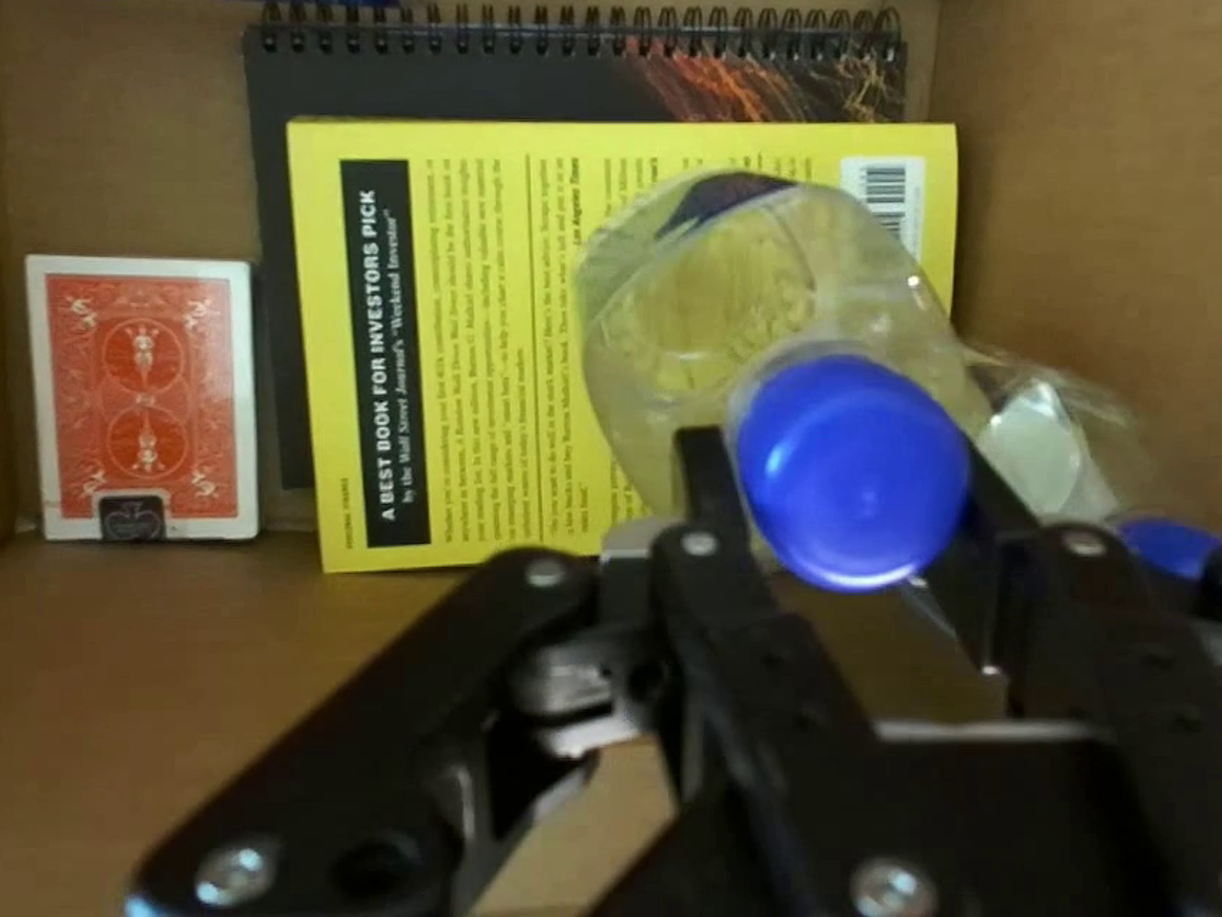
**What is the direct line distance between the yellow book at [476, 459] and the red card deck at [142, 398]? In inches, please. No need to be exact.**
4 inches

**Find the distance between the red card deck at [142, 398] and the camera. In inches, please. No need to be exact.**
13 inches

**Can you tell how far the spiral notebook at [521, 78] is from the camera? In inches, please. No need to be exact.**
13 inches

